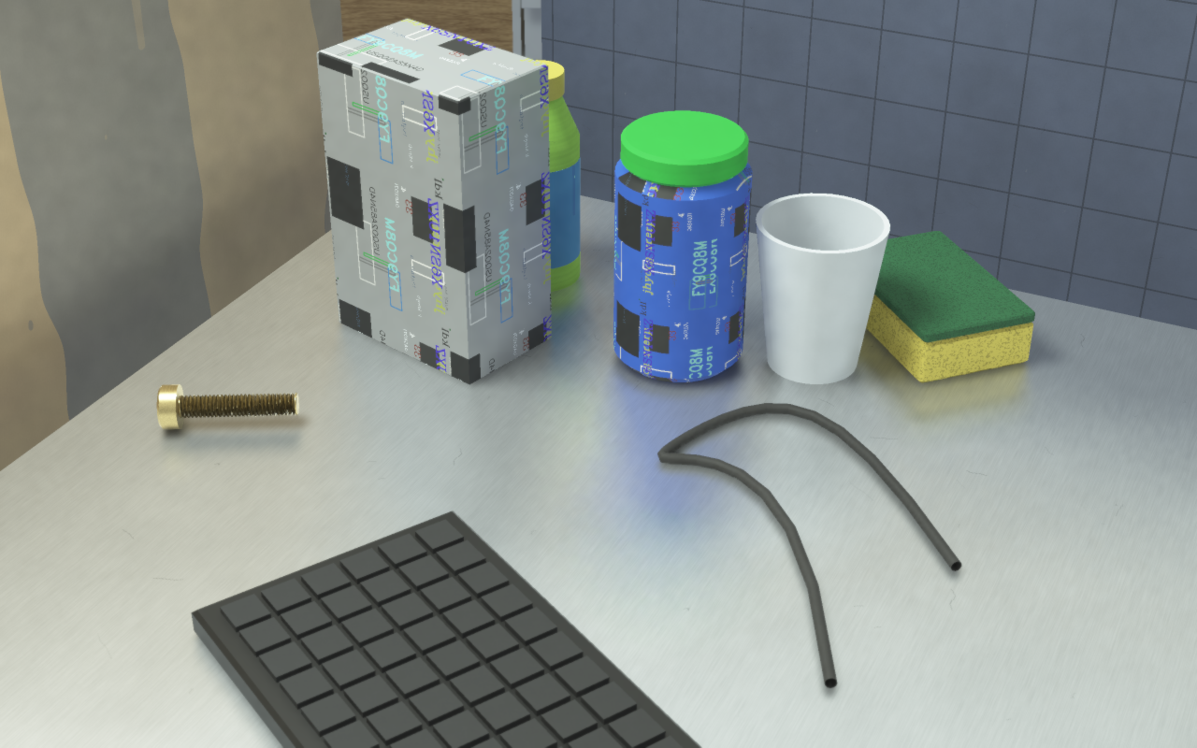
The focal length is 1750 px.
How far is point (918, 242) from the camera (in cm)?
100.3
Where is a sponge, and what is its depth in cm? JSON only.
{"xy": [945, 310], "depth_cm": 93.6}
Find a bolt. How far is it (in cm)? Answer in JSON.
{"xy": [219, 406], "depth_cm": 88.6}
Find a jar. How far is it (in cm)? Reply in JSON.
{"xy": [681, 245], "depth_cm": 88.3}
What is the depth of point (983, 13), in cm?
115.0
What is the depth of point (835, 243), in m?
0.944
